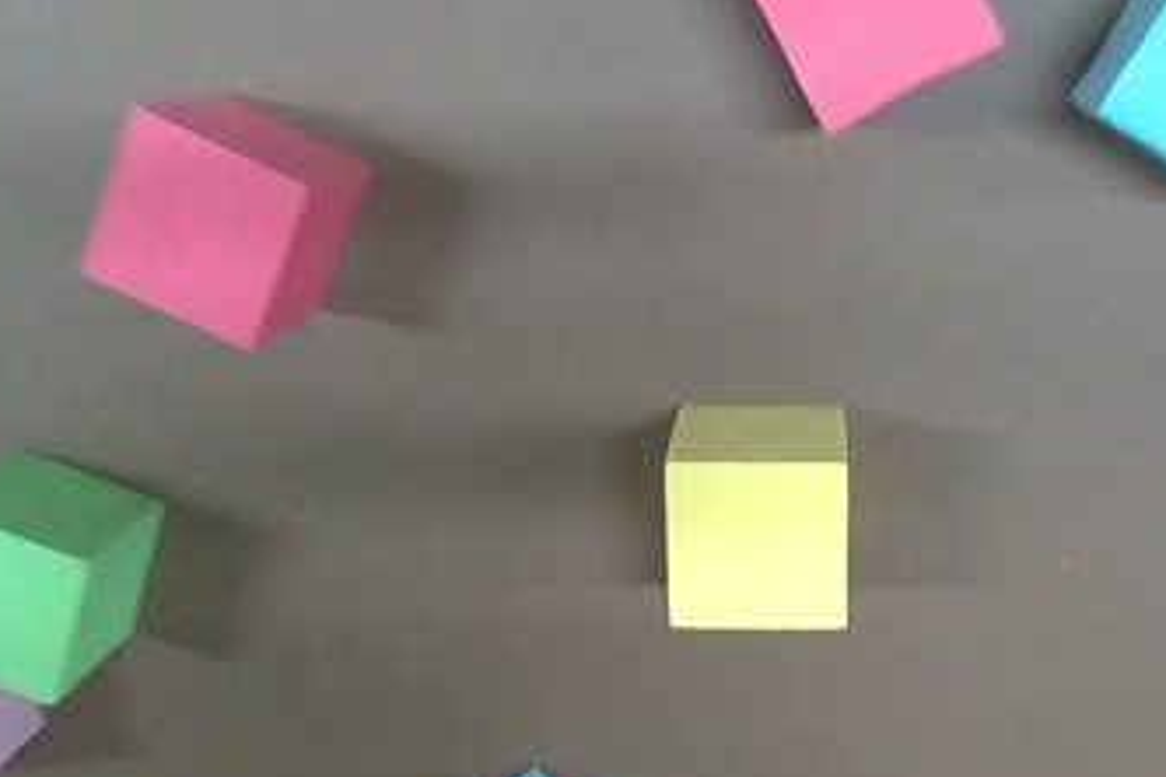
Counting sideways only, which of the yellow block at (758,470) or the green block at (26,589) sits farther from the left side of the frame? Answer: the yellow block
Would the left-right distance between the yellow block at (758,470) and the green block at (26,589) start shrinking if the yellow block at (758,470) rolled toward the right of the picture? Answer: no
